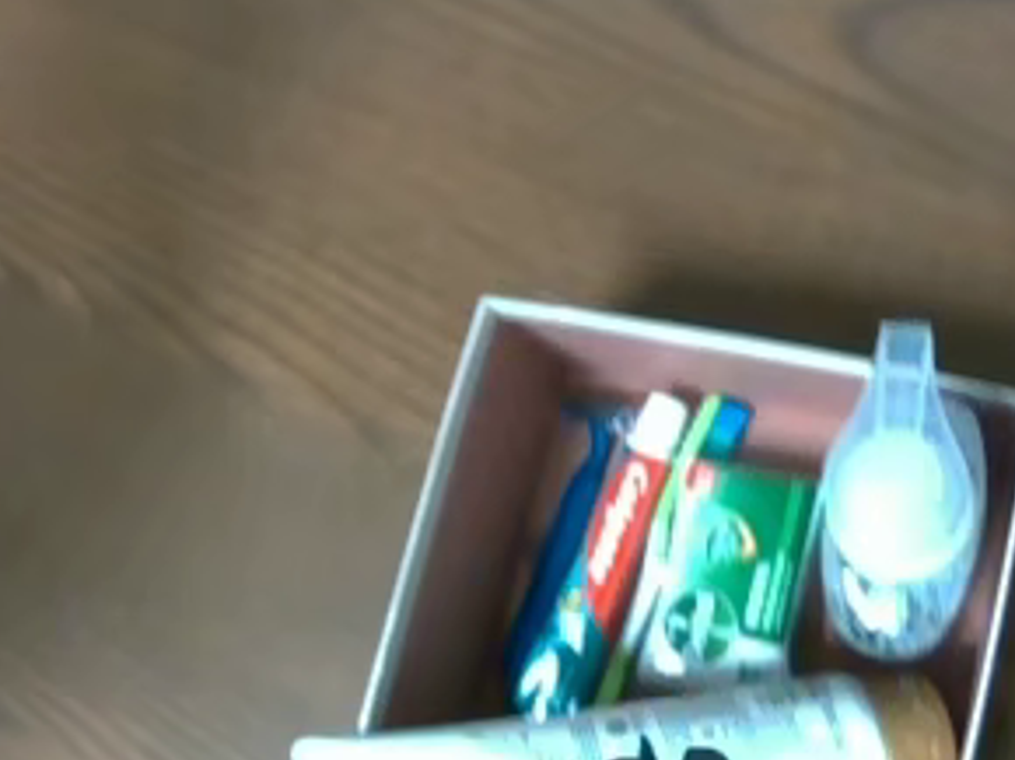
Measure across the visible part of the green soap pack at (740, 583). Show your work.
Physical span ≈ 5.3 cm
Edge pixels: (661, 570), (803, 594)
Span in the image = √((803 − 661)² + (594 − 570)²) = 144 px
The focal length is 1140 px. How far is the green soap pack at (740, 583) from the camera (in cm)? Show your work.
Distance from the camera = focal length × physical span / span in the image = 1140 × 5.3 / 144 = 42.0 cm
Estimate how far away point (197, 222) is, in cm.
55.2
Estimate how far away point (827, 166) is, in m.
0.478
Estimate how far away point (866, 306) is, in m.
0.461
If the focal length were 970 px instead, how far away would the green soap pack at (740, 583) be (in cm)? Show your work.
Distance from the camera = focal length × physical span / span in the image = 970 × 5.3 / 144 = 35.7 cm
